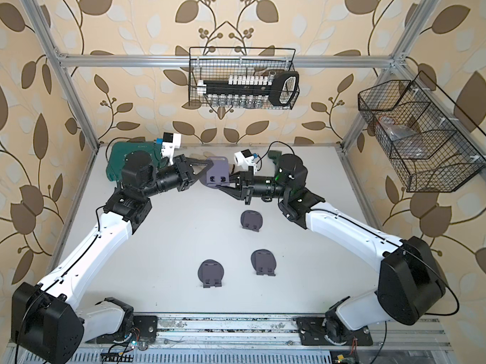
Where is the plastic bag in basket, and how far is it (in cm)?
(408, 142), 71.3 cm
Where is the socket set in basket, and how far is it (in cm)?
(279, 88), 84.7 cm
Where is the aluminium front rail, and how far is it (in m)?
(171, 332), 0.769 m
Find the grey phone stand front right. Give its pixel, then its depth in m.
(263, 261), 0.880 m
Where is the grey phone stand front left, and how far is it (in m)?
(210, 272), 0.855 m
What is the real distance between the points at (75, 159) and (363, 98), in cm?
109.2
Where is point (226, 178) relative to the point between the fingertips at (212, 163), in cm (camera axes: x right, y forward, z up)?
3.7, -0.3, -3.9
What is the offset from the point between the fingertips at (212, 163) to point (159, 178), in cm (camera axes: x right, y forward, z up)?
-12.5, -6.8, -3.5
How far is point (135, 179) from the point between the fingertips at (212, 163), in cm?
21.7
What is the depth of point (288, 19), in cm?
83.7
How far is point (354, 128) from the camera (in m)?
1.164
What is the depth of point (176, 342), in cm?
74.1
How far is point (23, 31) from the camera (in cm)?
79.8
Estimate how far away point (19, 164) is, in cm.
77.9
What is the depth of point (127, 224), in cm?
53.0
